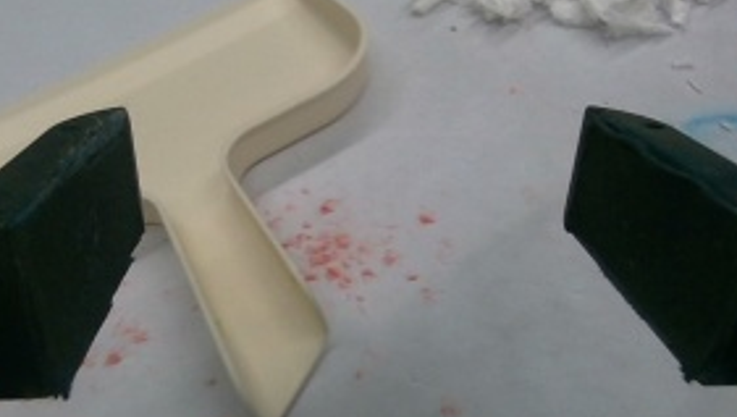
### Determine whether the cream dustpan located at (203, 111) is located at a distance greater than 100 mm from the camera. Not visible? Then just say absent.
yes

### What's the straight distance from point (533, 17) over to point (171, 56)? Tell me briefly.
About 156 mm.

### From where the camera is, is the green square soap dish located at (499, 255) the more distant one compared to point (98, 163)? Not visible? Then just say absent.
absent

